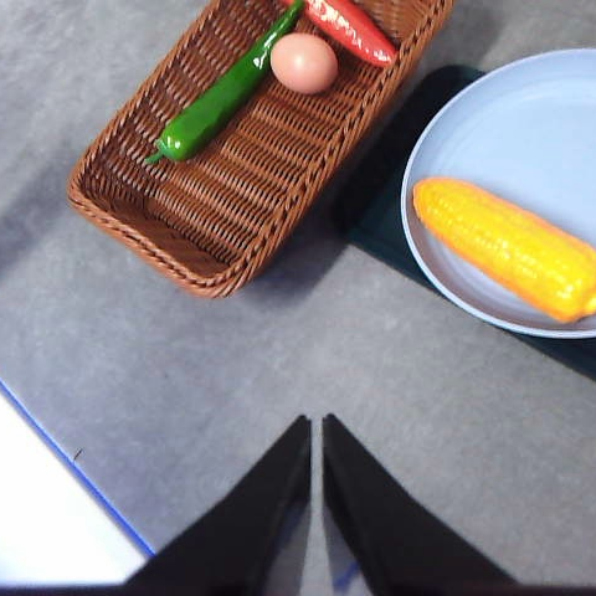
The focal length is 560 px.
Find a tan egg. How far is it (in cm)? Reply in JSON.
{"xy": [304, 63], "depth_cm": 43.1}
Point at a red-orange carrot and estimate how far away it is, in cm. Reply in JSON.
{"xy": [350, 27], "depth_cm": 44.0}
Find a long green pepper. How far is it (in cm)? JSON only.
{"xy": [220, 102], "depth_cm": 45.8}
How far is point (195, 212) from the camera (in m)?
0.454
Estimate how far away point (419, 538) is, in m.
0.073
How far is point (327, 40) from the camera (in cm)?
46.7
